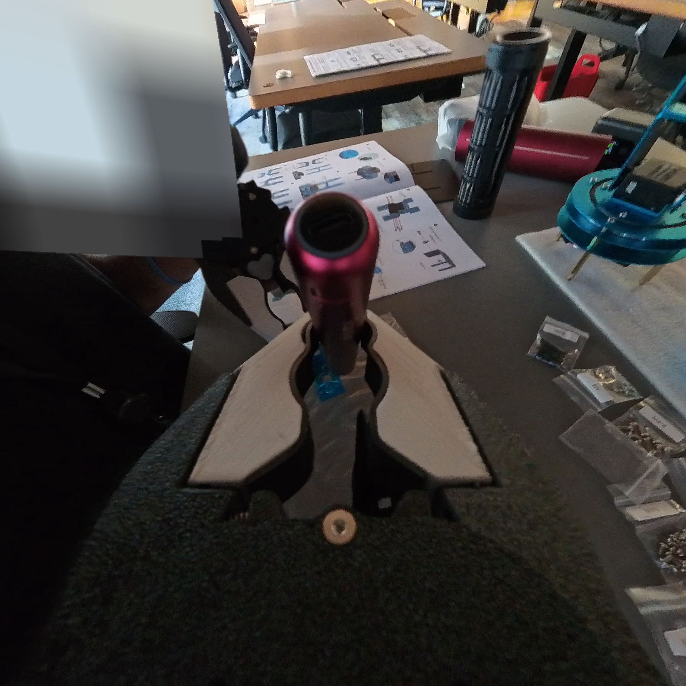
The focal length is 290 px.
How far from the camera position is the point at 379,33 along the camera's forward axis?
1.12 metres

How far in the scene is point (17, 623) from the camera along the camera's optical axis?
0.18 metres

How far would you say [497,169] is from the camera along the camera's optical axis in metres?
0.36

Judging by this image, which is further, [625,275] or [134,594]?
[625,275]

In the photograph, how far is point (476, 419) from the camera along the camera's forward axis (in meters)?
0.08

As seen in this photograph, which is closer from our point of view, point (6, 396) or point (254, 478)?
point (254, 478)

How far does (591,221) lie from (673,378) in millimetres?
160

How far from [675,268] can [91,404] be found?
602 millimetres

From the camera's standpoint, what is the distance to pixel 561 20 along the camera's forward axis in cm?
138.8

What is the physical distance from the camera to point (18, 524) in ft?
0.60

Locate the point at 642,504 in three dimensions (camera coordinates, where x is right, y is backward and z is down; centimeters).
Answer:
(21.8, -20.9, 11.7)

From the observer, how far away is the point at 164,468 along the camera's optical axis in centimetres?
6.5

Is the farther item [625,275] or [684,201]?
[625,275]

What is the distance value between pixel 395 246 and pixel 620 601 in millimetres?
384

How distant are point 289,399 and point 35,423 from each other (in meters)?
0.24

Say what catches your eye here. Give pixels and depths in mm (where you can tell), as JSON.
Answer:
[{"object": "magenta case", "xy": [538, 152], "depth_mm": 425}, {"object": "held bracket", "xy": [326, 386], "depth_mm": 239}, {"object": "black bit holder", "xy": [493, 122], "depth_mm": 326}, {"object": "open instruction booklet", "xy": [371, 208]}, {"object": "magenta electric screwdriver", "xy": [330, 267], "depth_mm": 66}]

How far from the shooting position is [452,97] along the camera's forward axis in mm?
1022

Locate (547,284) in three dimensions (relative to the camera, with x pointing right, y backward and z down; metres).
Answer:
(0.238, -0.335, -0.068)
